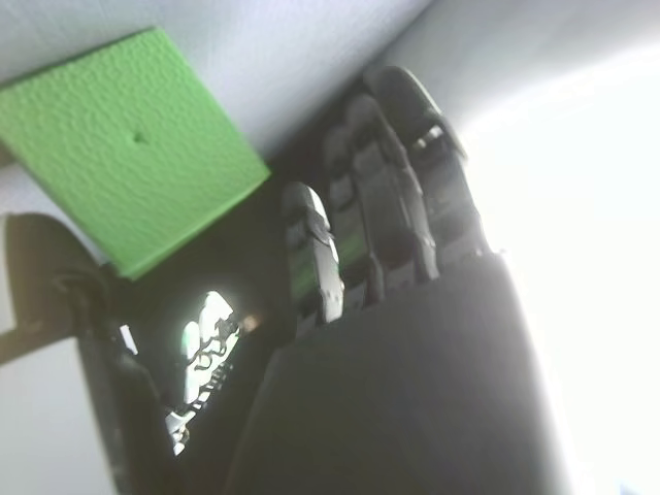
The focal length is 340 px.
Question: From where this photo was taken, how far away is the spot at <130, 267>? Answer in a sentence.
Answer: Seen from the camera, the spot at <130, 267> lies at a depth of 10.7cm.

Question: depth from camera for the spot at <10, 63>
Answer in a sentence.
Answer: The estimated depth of the spot at <10, 63> from the camera is 9.2cm.

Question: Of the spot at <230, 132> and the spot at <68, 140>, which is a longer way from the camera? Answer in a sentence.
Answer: Of the spot at <230, 132> and the spot at <68, 140>, the camera is farther from the spot at <230, 132>.

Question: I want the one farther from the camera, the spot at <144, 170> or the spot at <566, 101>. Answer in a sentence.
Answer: Comparing the spot at <144, 170> with the spot at <566, 101>, the object at greater depth is the spot at <566, 101>.

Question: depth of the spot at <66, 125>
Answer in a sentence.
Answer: Measured from the camera, the spot at <66, 125> is 10.1cm away.

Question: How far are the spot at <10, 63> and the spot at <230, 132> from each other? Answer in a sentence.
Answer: The straight-line distance between the spot at <10, 63> and the spot at <230, 132> is 6.3cm.

